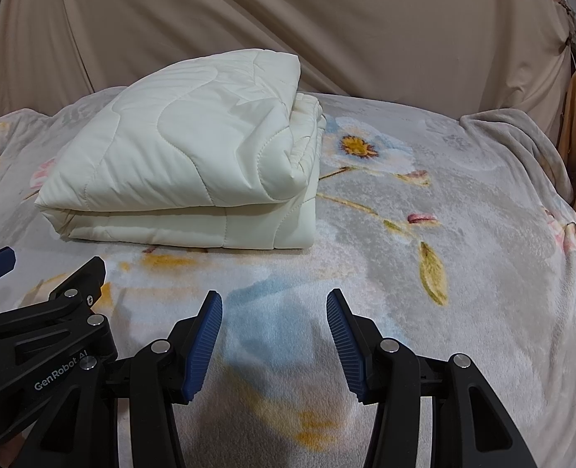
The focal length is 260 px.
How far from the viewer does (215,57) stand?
22.9cm

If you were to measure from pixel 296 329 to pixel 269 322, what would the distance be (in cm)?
1.8

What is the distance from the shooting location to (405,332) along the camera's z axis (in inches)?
5.95

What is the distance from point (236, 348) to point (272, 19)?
52.1 centimetres

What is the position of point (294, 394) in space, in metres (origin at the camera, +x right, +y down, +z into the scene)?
(0.005, 0.087, 0.119)

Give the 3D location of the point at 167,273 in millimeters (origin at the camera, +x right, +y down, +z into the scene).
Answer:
(-90, 30, 176)

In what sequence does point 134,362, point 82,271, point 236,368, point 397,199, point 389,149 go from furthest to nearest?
1. point 389,149
2. point 397,199
3. point 236,368
4. point 82,271
5. point 134,362

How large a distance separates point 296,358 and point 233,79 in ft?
0.734

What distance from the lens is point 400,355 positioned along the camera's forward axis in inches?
2.80

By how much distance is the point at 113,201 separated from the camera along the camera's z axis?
0.503 ft

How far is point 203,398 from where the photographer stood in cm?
11.2

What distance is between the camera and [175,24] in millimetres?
347

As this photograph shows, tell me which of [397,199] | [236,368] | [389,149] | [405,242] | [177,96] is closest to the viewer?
[236,368]

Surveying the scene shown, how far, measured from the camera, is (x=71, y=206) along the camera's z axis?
15.3cm

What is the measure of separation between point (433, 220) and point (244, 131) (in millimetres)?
216

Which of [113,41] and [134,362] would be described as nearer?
[134,362]

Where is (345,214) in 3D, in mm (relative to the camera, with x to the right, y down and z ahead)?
(56, -19, 244)

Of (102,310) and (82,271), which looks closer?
(82,271)

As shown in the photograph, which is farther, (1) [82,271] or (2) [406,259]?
(2) [406,259]

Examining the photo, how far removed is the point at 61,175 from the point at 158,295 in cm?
13.4

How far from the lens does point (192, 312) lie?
0.504 feet

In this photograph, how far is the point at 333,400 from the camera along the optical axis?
4.59 inches

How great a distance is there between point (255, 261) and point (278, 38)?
45.1 cm
